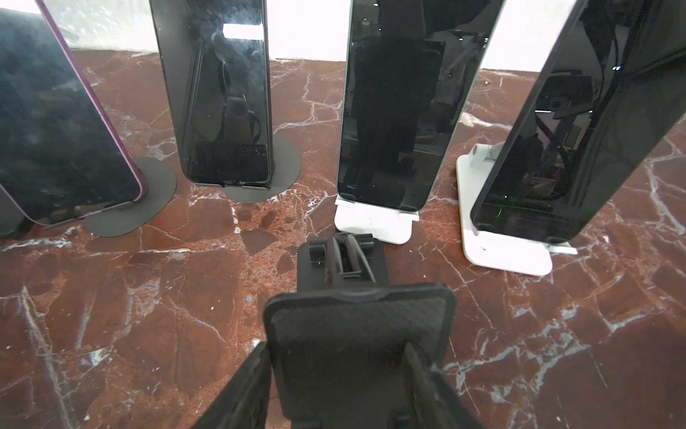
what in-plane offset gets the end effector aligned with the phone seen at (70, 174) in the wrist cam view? left: 184 millimeters, then up: 38 millimeters
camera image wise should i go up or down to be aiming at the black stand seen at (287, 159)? up
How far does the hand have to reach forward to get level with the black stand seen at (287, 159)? approximately 188 millimeters
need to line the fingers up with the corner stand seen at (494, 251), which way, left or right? right
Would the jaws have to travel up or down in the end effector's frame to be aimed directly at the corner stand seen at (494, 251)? down
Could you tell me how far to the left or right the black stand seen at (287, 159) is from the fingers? left: 53 millimeters
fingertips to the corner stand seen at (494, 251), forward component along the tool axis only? approximately 101 millimeters
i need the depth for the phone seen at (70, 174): approximately 165 millimeters
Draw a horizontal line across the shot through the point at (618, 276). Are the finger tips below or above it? below
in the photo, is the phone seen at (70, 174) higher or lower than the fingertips higher
